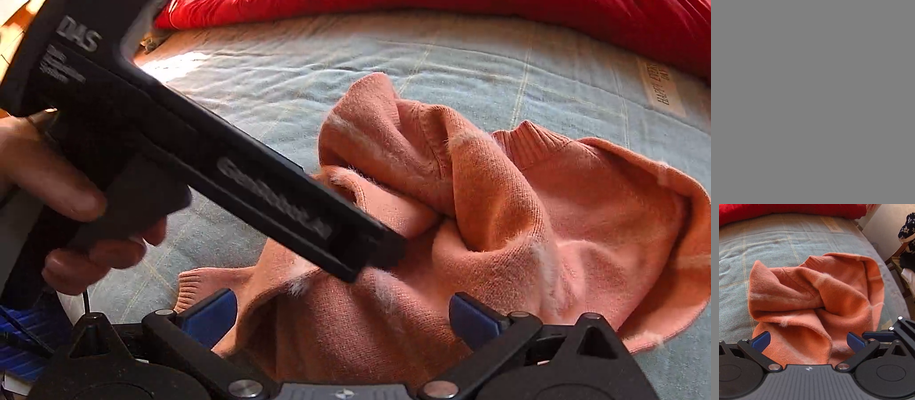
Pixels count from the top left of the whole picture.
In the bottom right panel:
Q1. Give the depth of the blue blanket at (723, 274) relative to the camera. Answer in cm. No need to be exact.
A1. The blue blanket at (723, 274) sits about 25 centimetres away.

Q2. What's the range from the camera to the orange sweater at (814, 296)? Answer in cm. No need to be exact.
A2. I'd estimate 20 centimetres.

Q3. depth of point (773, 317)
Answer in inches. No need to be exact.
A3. Point (773, 317) sits about 7 inches away.

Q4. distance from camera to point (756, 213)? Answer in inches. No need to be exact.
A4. It's roughly 13 inches from the lens.

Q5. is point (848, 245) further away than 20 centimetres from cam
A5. yep

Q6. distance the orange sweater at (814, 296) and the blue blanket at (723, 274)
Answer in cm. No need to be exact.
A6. About 27 centimetres, straight-line.

